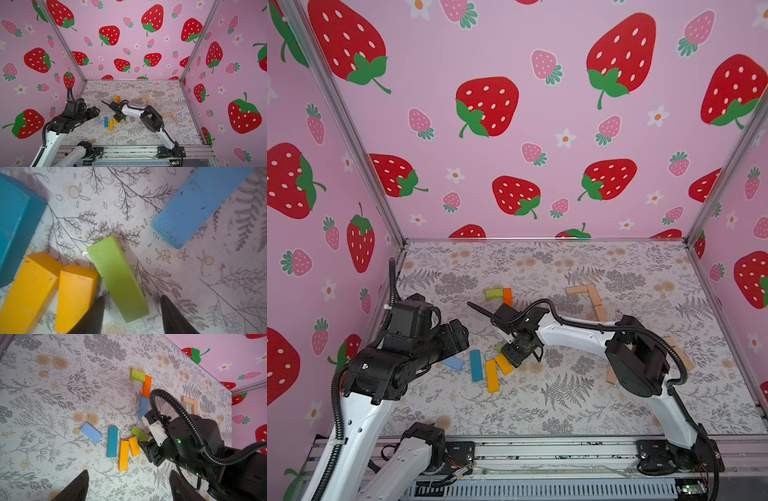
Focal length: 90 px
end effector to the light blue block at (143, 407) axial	10.9 inches
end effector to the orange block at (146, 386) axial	13.0 inches
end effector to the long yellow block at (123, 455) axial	6.5 inches
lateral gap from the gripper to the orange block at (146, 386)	Right by 2.7 inches
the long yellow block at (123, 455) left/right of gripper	Left
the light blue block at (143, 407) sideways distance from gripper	Right by 2.0 inches
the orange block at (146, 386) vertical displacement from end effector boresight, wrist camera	Up by 1.3 inches
